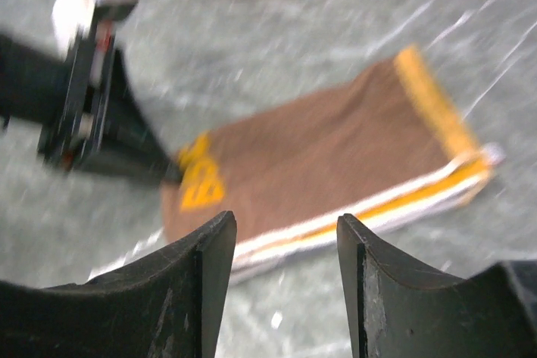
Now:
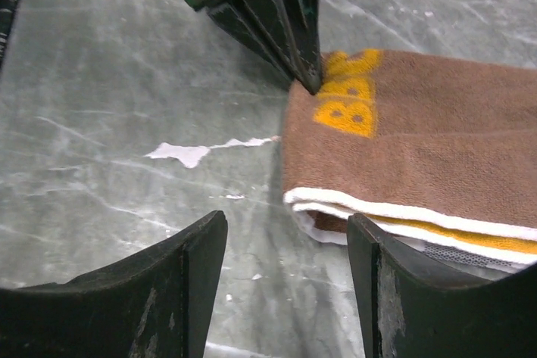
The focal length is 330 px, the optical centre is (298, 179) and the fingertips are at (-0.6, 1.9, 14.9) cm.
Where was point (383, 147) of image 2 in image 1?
[231, 203]
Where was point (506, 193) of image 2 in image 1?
[320, 194]
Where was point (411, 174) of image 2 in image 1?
[252, 214]
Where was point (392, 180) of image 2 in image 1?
[241, 225]
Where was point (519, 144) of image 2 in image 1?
[317, 155]
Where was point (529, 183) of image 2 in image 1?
[333, 179]
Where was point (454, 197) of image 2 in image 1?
[287, 215]
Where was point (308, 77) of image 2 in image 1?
[169, 174]
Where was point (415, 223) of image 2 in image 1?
[267, 247]
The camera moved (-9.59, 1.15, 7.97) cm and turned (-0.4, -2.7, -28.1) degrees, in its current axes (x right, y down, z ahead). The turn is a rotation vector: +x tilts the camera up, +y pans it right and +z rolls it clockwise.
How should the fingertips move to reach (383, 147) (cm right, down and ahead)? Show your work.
Same point in image 1: (231, 203)
Lens distortion: small
With the camera's turn undone = (231, 203) rotated by (0.4, 2.7, 28.1) degrees = (244, 170)
Disparity in x = 244 - 383 = -139 px
Pixels from centre = 244 - 298 = -54 px
Depth = (focal length * move right - pixels from centre * move ahead) / disparity = (330 * (-9.59) - (-54) * 7.97) / (-139) = (-3164.7 - (-430.38)) / (-139) = -2734.32 / (-139) = 19.7 cm
Right of the camera = (x - centre x) * depth / focal length = (383 - 298) * 19.7 / 330 = 5.1 cm
Down from the camera = (y - centre y) * depth / focal length = (147 - 179) * 19.7 / 330 = -1.9 cm
From the fingertips = (right, down, depth) - fingertips = (5.1, -1.9, 19.7) - (-0.6, 1.9, 14.9) = (5.7, -3.8, 4.8) cm
Between the fingers? no
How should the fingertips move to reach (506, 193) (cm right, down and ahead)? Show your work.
Same point in image 1: (320, 194)
Lens distortion: small
With the camera's turn undone = (320, 194) rotated by (0.4, 2.7, 28.1) degrees = (326, 204)
Disparity in x = 326 - 506 = -180 px
Pixels from centre = 326 - 298 = 28 px
Depth = (focal length * move right - pixels from centre * move ahead) / disparity = (330 * (-9.59) - 28 * 7.97) / (-180) = (-3164.7 - 223.16) / (-180) = -3387.86 / (-180) = 18.8 cm
Right of the camera ≈ 12.0 cm
Down from the camera ≈ 0.8 cm
From the fingertips = (right, down, depth) - fingertips = (12.0, 0.8, 18.8) - (-0.6, 1.9, 14.9) = (12.6, -1.1, 3.9) cm
Between the fingers? no
